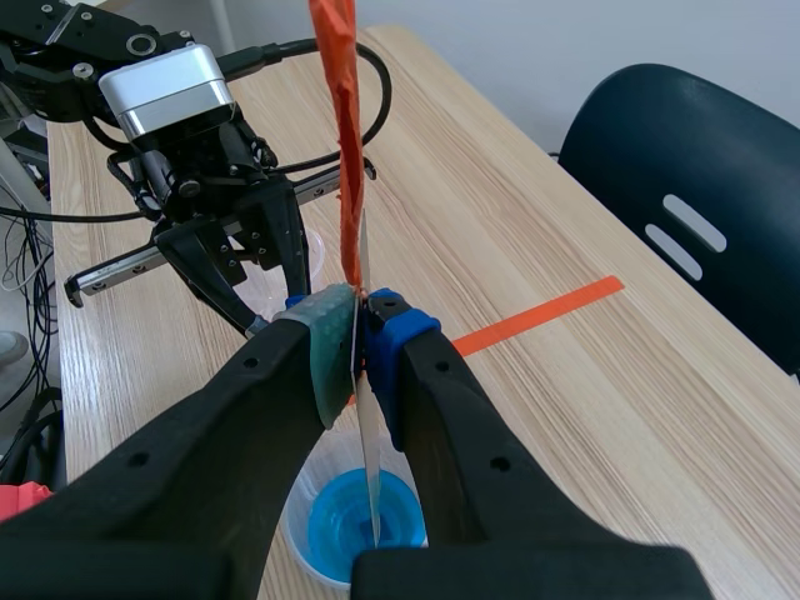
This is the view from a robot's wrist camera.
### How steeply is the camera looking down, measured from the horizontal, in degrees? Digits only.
53

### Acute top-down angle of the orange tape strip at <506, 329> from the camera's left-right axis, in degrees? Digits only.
24

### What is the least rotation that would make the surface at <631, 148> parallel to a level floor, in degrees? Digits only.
65

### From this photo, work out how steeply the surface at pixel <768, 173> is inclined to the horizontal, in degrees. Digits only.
38

